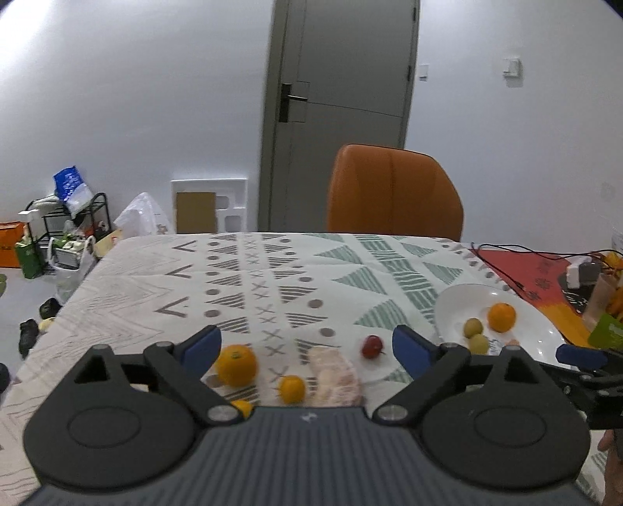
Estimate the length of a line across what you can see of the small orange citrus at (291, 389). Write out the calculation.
Actual span ≈ 2.3 cm
Edge pixels: (278, 389), (305, 389)
Span in the image = 305 - 278 = 27 px
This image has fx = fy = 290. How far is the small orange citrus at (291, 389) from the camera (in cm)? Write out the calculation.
Distance = focal length · actual span / span in the image = 290 · 2.3 / 27 = 24.7 cm
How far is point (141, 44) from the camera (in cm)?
108.7
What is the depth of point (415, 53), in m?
1.378
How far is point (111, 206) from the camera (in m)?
1.503
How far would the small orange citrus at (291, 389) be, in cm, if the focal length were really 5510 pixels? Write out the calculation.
Distance = focal length · actual span / span in the image = 5510 · 2.3 / 27 = 469.4 cm
